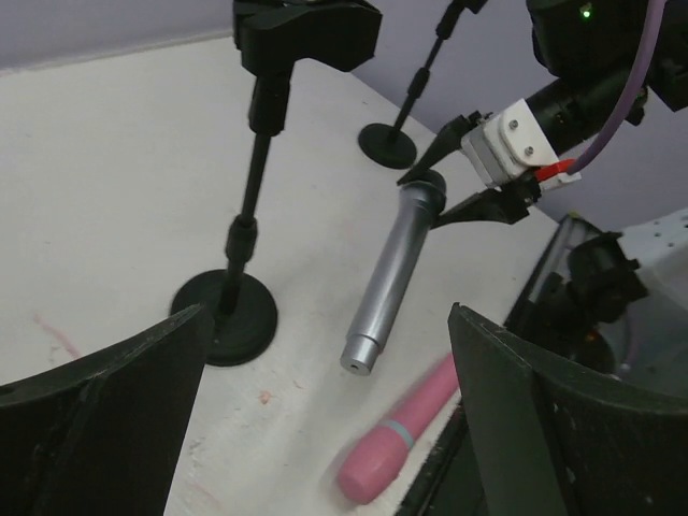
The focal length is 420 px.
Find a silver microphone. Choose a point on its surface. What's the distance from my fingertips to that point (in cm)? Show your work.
Where the fingertips would meet: pixel (328, 316), depth ≈ 14.9 cm
Silver microphone: pixel (421, 196), depth ≈ 40.6 cm
Ahead = object depth − fingertip depth = 40.6 − 14.9 = 25.7 cm
Right of the fingertips ≈ 7.9 cm
Down from the fingertips ≈ -8.3 cm
Straight-line distance = √(ahead² + right² + down²) = √(25.7² + 7.9² + (-8.3)²) = 28.1 cm
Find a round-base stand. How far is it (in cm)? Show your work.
Location: (244, 333)
Edges: (199, 274), (259, 355)
Span in pixels = √((259 − 199)² + (355 − 274)²) = 101 px
Actual span ≈ 10.9 cm
Distance from the camera = focal length × actual span / span in pixels = 420 × 10.9 / 101 = 45.3 cm
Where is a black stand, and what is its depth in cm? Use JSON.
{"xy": [385, 144], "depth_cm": 72.3}
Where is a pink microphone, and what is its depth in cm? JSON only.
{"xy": [373, 464], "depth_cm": 35.6}
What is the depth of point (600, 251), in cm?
50.3
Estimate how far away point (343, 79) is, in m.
0.851
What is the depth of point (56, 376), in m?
0.085
